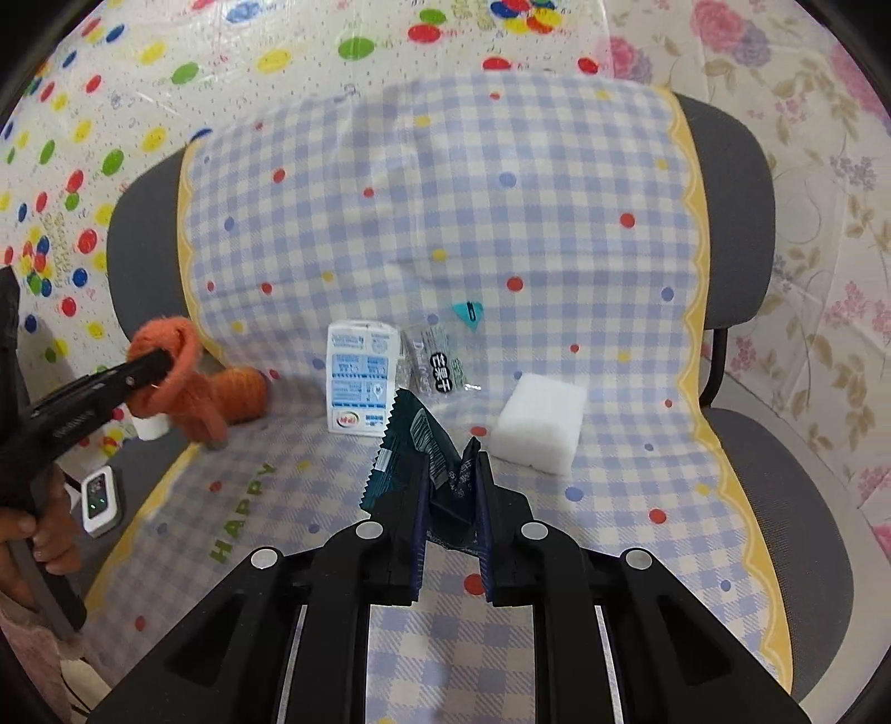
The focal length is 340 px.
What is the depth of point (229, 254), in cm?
29.2
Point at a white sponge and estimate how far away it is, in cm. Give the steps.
Pixel: (540, 422)
Endpoints: (501, 410), (580, 434)
Apparent size = √((580 - 501)² + (434 - 410)²) = 83 px
Physical size ≈ 7.0 cm
Depth = focal length × physical size / apparent size = 340 × 7.0 / 83 = 28.7 cm
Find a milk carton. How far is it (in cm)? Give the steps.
Pixel: (361, 383)
Endpoints: (355, 435), (365, 320)
Apparent size = √((365 - 355)² + (435 - 320)²) = 115 px
Physical size ≈ 11.0 cm
Depth = focal length × physical size / apparent size = 340 × 11.0 / 115 = 32.5 cm
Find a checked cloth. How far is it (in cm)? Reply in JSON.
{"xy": [445, 194], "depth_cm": 27.7}
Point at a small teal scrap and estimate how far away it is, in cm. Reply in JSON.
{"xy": [466, 314], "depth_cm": 32.9}
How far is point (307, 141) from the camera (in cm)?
25.0
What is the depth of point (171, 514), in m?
0.236
